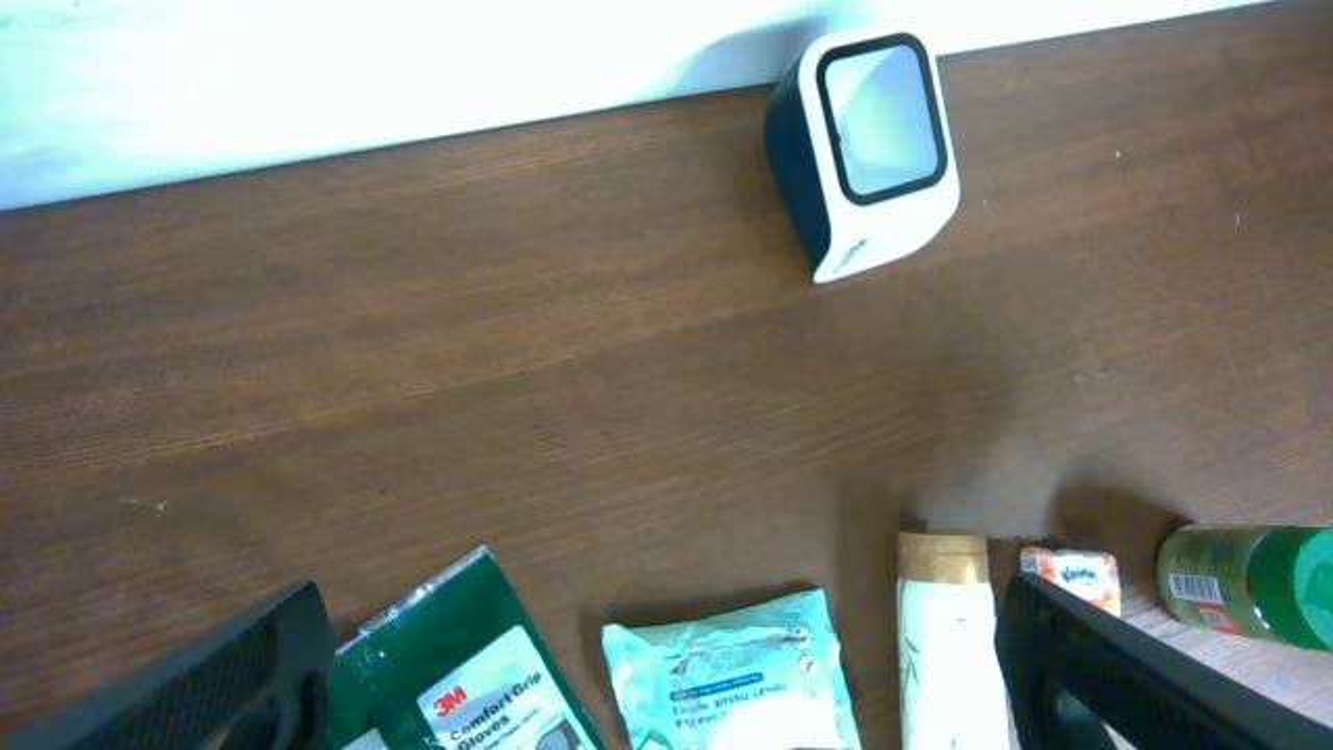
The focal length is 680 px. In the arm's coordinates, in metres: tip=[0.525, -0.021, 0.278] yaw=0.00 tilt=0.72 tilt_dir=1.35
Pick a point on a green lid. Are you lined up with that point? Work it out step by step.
Green lid: pixel (1288, 576)
Spot straight below the gripper: (568, 559)
Error right in the image ≈ 0.376 m
Error up in the image ≈ -0.006 m
Image right, in the arm's axes = (cos(yaw), sin(yaw)) = (cos(0.00), sin(0.00)) = (1.000, 0.000)
Image up, in the arm's axes = (-sin(yaw), cos(yaw)) = (0.000, 1.000)
Move = error right · image right + error up · image up = 0.376 · (1.000, 0.000) + (-0.006) · (0.000, 1.000) = (0.376, -0.006) m
New position = tip + move = (0.525, -0.021) + (0.376, -0.006) = (0.901, -0.027) m
Length of the move = √(0.376² + (-0.006)²) = 0.376 m
Lined up (within 0.02 m)? 0.376 ≥ 0.02, so no
